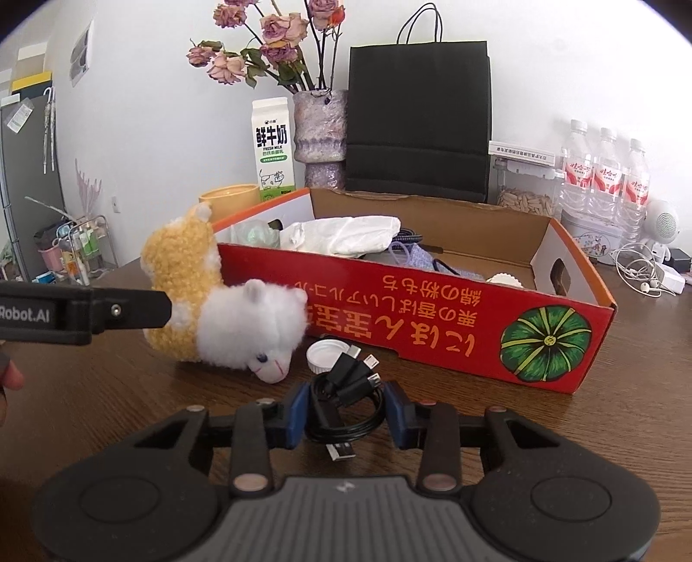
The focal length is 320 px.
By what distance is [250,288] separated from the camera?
18.3cm

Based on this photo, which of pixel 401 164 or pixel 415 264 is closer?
pixel 415 264

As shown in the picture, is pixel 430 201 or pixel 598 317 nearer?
pixel 598 317

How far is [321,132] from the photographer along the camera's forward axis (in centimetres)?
53.2

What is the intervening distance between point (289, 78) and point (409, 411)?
2.126ft

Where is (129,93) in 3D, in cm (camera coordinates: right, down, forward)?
(-90.4, -90.6, 86.2)

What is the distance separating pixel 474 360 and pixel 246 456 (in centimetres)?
16.9

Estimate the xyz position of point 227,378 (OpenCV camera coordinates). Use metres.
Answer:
(-0.083, 0.045, 0.208)

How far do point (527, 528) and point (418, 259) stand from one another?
20.8 cm

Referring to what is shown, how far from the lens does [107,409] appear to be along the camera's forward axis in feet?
0.570

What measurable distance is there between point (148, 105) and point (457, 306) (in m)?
1.301

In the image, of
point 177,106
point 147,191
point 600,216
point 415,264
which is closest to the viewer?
point 415,264

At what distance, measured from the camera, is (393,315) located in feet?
0.668

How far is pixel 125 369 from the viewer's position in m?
0.211

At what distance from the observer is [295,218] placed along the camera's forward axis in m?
0.403

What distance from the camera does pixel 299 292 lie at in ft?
0.703

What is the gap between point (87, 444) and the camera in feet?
0.478

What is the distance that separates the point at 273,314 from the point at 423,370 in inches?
4.14

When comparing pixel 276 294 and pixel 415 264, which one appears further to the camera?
pixel 415 264

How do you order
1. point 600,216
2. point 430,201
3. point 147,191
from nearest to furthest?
point 430,201, point 600,216, point 147,191

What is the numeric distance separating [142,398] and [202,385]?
0.047 metres

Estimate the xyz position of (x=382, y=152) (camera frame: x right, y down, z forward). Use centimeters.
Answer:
(6.1, -28.1, 51.4)

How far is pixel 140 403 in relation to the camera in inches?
7.20
